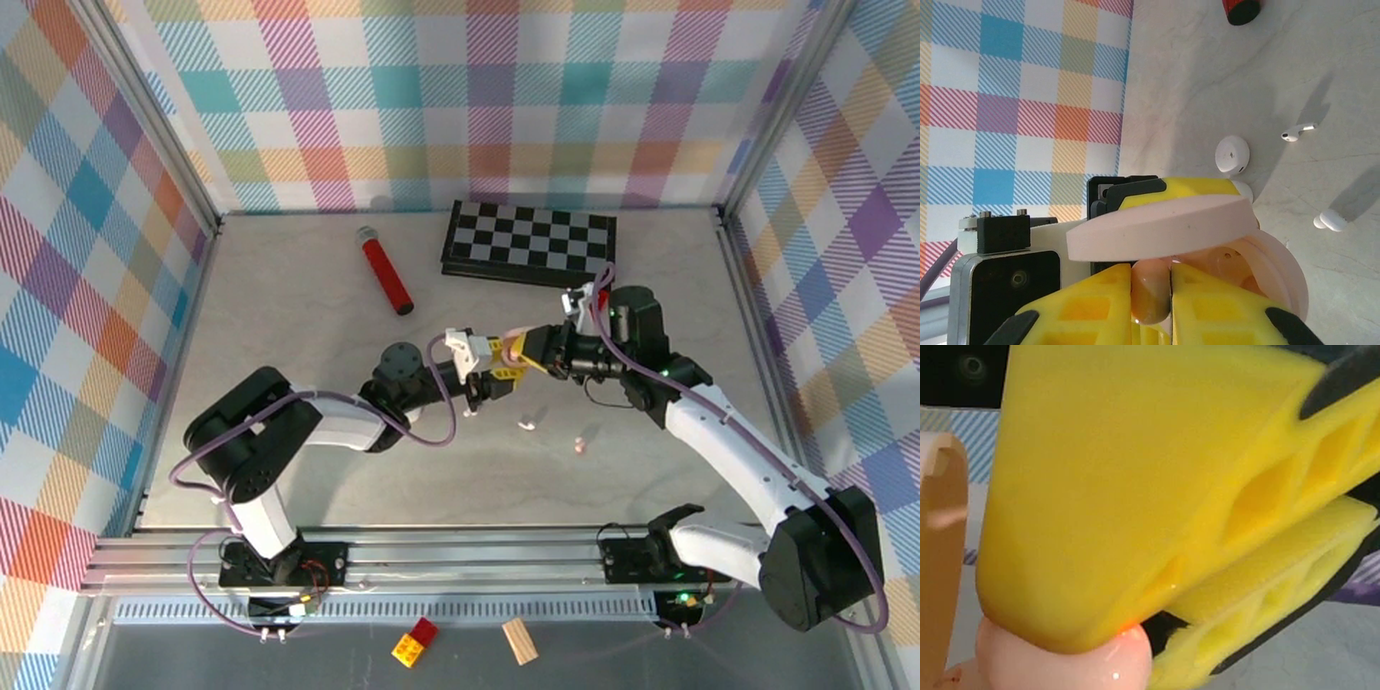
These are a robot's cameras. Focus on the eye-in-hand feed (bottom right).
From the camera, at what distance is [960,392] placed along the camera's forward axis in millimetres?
144

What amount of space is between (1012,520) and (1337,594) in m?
0.633

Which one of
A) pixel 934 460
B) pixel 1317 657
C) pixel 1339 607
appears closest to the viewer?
pixel 934 460

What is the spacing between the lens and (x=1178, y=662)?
0.081 metres

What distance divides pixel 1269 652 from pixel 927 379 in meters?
0.394

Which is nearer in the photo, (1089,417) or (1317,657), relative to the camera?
(1089,417)

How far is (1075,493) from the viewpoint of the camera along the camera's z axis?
58 mm

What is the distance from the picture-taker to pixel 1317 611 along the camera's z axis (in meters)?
0.548

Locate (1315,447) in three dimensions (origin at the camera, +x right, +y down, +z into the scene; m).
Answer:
(0.018, -0.007, 0.065)

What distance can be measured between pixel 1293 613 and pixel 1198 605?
0.034 metres

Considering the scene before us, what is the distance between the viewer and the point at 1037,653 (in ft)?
0.194

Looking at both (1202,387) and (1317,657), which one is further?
(1317,657)

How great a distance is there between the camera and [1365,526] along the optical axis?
0.099m

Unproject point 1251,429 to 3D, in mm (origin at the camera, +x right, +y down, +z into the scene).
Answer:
(9, -8, 54)

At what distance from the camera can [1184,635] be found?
7.7 cm

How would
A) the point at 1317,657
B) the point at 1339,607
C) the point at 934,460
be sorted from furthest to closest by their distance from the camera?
the point at 1339,607, the point at 1317,657, the point at 934,460

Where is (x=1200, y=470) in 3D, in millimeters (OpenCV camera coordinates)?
(5, -4, 55)

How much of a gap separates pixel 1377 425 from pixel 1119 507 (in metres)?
0.039

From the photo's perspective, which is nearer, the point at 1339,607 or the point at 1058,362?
the point at 1058,362

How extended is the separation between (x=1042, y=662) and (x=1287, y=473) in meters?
0.034

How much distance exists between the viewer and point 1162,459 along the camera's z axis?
56 millimetres

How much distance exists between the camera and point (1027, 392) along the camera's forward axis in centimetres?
6.1
